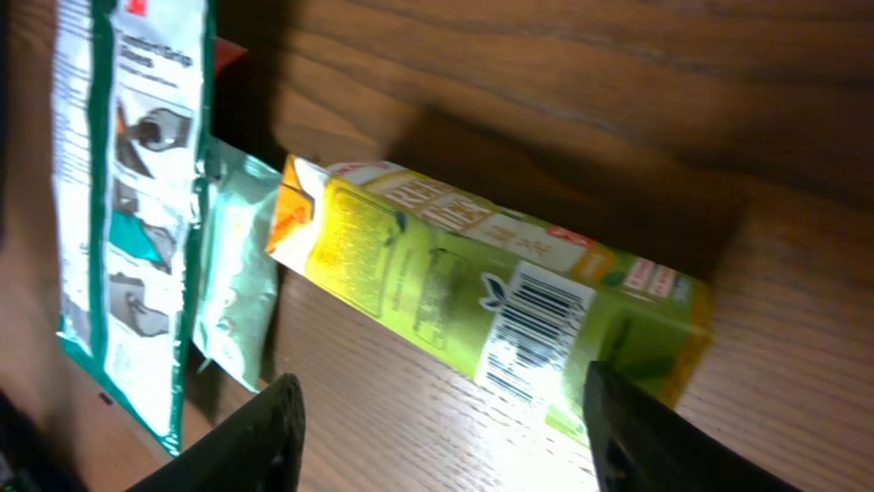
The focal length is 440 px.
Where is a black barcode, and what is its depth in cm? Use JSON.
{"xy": [541, 313], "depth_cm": 10.7}
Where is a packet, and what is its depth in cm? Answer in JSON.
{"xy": [514, 298], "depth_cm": 11.0}
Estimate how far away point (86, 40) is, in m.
0.22
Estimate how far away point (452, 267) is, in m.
0.12
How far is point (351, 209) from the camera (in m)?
0.14
